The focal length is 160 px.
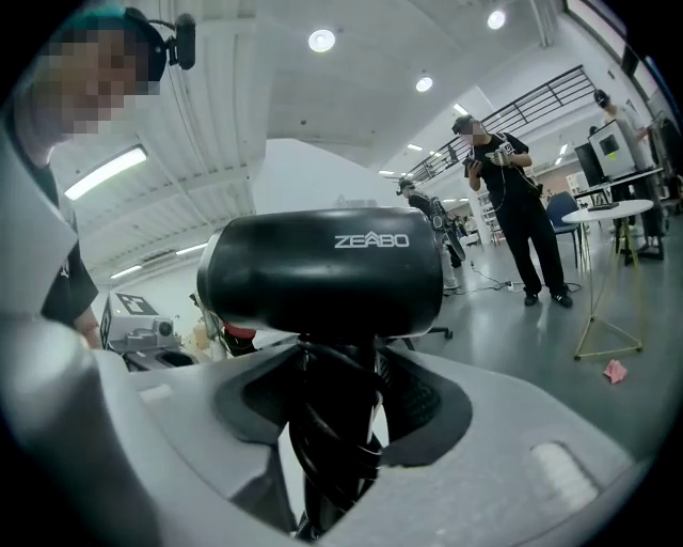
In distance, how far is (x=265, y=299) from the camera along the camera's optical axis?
3.31 inches

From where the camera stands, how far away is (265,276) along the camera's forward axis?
8.4 centimetres

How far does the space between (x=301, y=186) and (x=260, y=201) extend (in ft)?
2.364

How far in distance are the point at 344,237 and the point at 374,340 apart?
65 mm

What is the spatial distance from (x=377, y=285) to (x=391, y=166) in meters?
6.275

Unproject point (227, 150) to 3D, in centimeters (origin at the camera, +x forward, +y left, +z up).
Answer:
(148.5, 143.5, 148.6)

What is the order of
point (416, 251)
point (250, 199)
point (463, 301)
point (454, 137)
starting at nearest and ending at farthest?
point (416, 251) < point (463, 301) < point (250, 199) < point (454, 137)

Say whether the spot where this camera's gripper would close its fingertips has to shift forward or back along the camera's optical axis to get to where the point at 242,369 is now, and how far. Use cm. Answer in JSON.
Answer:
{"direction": "back", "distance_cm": 4.4}

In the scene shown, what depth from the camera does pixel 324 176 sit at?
257.8cm

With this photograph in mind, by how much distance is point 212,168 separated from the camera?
5.406 feet

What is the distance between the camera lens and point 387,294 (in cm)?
7.9

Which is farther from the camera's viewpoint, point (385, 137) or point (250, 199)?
point (385, 137)

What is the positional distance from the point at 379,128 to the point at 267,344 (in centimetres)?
598.0

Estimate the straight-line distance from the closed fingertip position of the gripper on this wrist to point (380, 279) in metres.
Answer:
0.061

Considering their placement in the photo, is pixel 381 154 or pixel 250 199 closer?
pixel 250 199

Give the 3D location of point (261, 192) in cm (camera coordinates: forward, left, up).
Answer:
(182.2, 102.9, 97.1)

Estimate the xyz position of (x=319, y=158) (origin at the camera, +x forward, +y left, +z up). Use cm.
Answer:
(269.5, 43.5, 209.2)

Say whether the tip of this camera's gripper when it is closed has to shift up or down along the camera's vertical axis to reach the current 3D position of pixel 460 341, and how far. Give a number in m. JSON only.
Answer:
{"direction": "down", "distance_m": 0.464}

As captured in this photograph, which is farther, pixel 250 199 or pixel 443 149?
pixel 443 149

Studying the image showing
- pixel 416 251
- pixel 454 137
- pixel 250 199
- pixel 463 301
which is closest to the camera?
pixel 416 251

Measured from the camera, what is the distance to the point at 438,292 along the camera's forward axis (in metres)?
0.078

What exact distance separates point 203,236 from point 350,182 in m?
3.627

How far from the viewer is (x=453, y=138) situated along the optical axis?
11.532 ft

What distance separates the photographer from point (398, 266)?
0.079 metres

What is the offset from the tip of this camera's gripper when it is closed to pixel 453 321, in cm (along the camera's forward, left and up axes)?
(111.1, -97.7, -40.6)

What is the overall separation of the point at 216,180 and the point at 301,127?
3508mm

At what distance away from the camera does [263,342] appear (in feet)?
2.828
